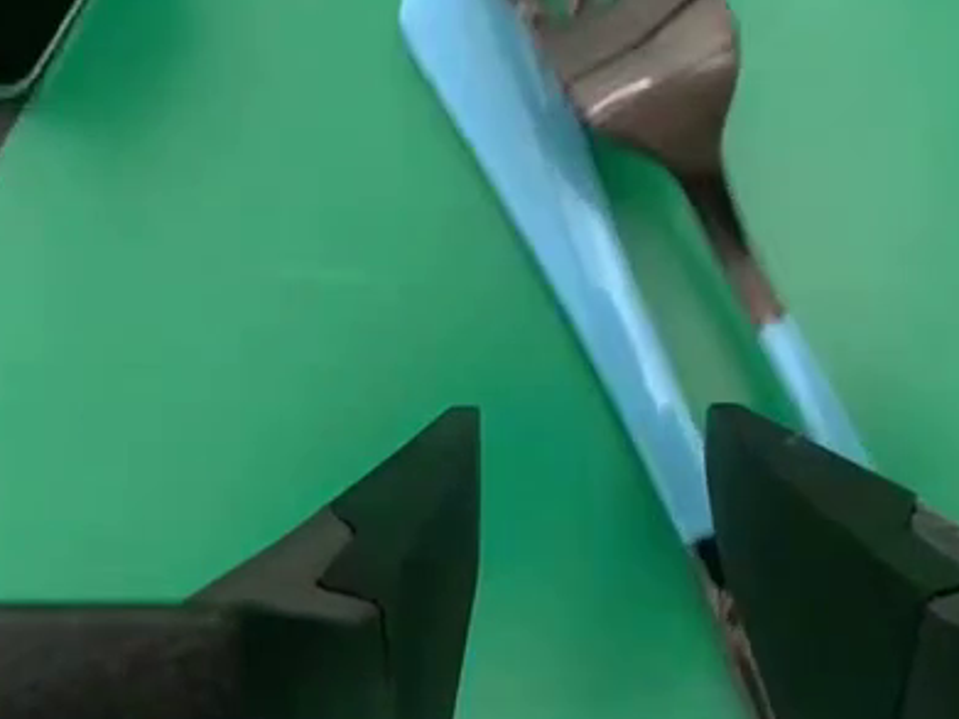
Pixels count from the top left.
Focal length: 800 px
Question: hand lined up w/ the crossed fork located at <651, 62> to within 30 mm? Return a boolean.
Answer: False

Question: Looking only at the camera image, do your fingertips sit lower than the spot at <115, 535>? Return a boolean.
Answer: False.

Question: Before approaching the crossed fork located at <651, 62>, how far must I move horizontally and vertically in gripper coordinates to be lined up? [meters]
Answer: 0.008 m right, then 0.047 m up.

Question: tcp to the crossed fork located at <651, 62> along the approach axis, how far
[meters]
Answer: Roughly 0.022 m.

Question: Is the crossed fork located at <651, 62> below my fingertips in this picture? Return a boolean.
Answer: False.

